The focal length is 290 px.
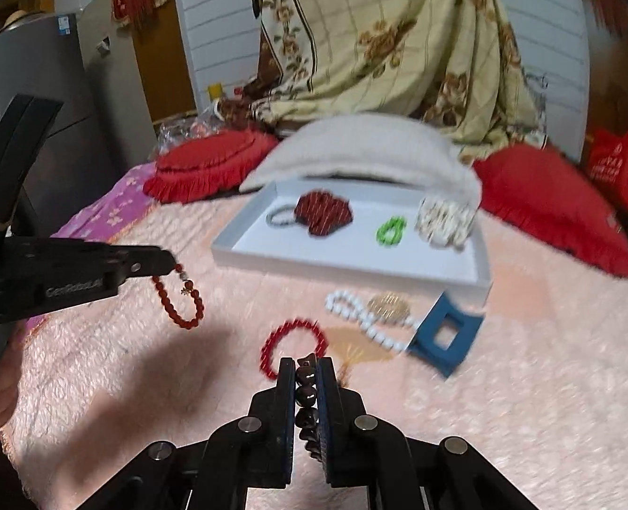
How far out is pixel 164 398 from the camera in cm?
21.6

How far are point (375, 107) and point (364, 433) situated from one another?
2.907 feet

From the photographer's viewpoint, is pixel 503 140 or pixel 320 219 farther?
pixel 503 140

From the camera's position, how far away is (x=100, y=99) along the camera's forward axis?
129.8 cm

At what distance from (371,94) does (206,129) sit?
60.1 centimetres

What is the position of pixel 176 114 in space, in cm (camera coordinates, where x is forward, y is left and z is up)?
(127.0, 69.4, 75.9)

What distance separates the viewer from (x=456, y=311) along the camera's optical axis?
24.0 cm

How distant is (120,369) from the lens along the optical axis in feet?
0.793

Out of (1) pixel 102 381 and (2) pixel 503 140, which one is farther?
(2) pixel 503 140

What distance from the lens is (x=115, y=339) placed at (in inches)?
10.86

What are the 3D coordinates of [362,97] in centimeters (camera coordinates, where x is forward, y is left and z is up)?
(84.5, -16.2, 52.2)

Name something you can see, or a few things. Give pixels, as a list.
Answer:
- dark brown bead bracelet [307,405]

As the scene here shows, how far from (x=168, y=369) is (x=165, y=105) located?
1.504m

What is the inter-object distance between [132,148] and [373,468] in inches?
79.38

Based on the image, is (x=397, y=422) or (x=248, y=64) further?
(x=248, y=64)

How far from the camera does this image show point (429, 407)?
19.6cm

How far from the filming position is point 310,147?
503mm

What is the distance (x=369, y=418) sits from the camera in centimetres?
7.4
